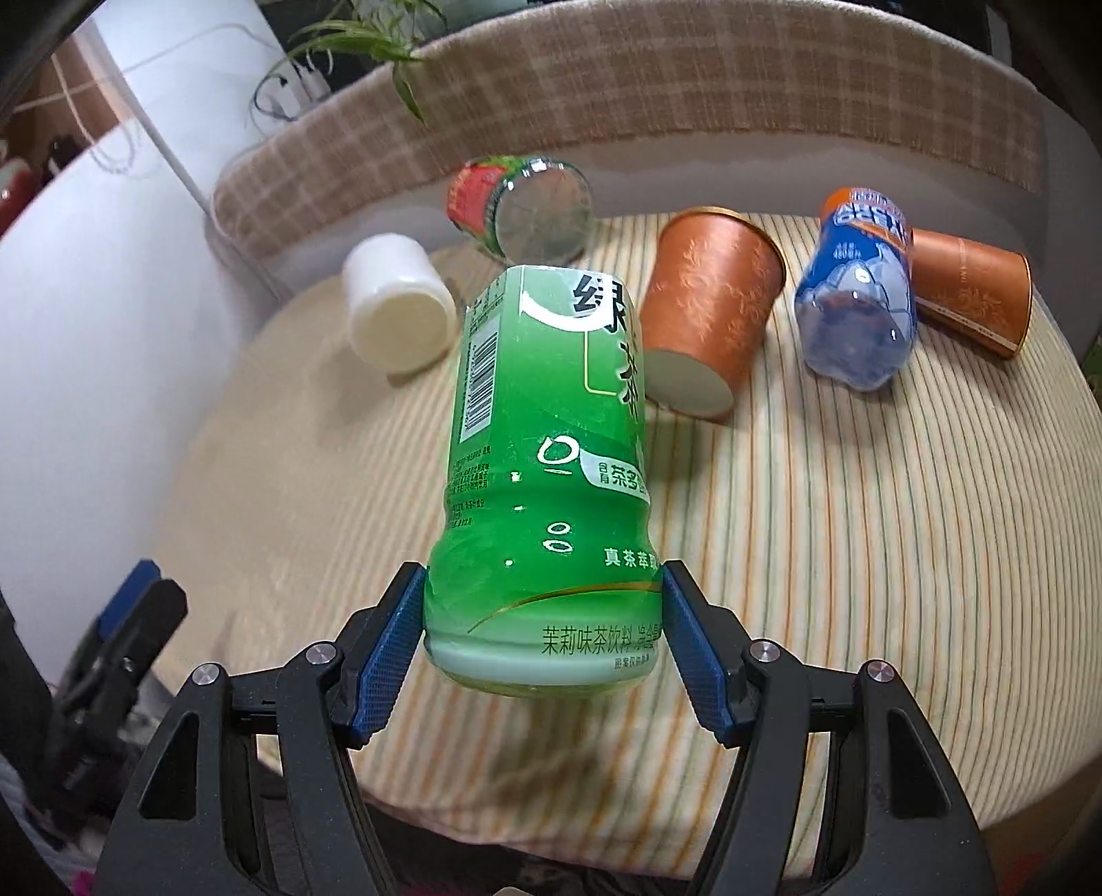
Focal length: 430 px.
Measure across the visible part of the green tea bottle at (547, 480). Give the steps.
Real span ≈ 5.2 cm
Endpoints: (446, 480), (645, 480)
Span in the image = 645 - 446 = 199 px
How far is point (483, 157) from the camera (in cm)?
30.9
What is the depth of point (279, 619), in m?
0.207
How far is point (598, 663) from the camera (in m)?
0.084
